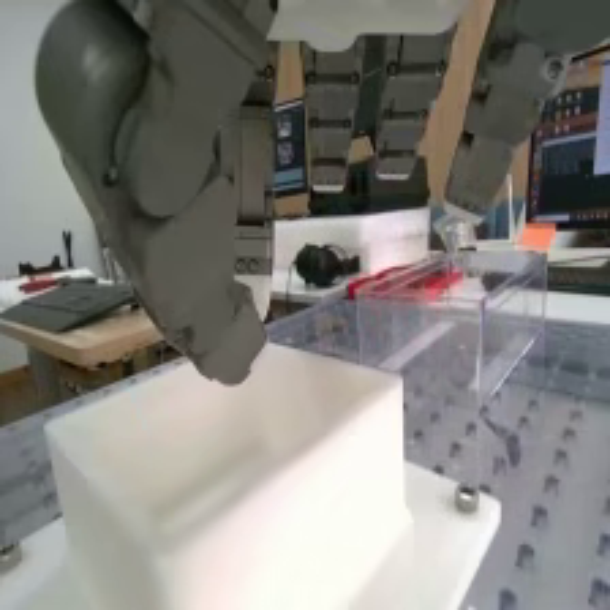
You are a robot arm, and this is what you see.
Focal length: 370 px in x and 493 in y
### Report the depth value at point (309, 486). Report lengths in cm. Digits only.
11.4

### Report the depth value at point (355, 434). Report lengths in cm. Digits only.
12.8

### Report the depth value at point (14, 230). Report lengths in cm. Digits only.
294.2

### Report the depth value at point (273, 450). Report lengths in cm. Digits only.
11.6

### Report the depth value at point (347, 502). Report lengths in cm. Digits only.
12.8

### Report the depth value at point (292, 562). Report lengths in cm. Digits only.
11.1

